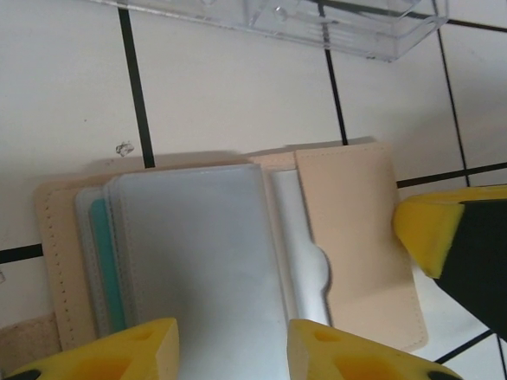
The thin teal strip at (105, 260) sits 5 cm from the gripper's fingertips.
